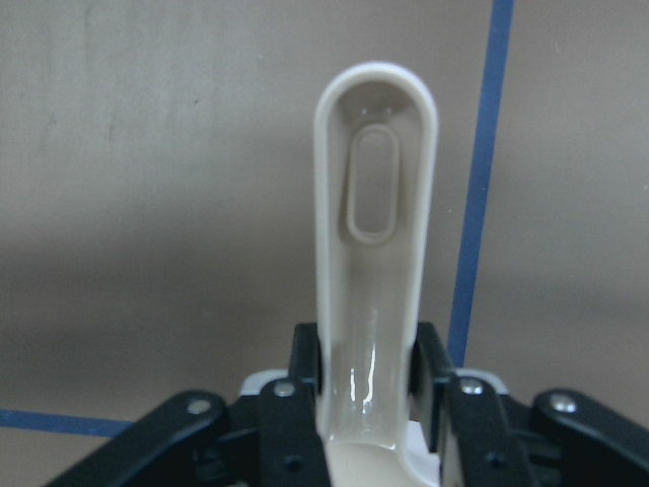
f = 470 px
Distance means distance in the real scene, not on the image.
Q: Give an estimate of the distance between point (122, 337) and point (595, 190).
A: About 0.242 meters apart.
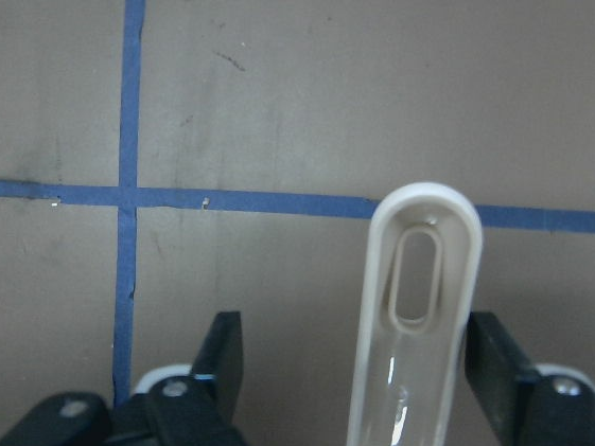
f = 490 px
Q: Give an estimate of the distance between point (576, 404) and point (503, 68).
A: About 0.171 meters apart.
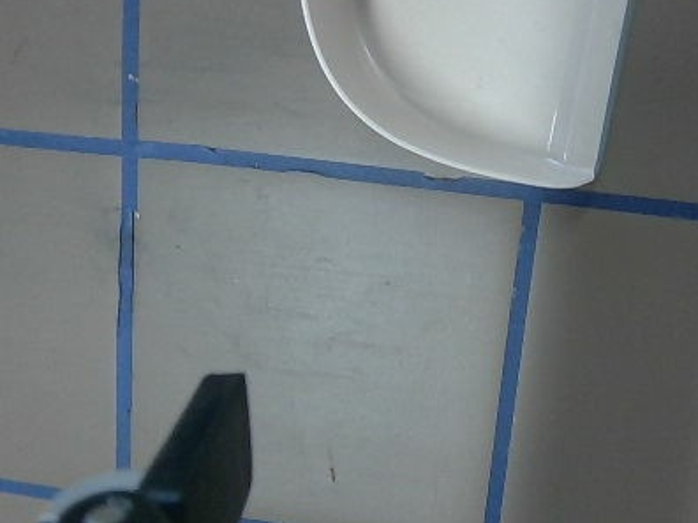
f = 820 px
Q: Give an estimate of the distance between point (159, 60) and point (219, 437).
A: About 0.388 meters apart.
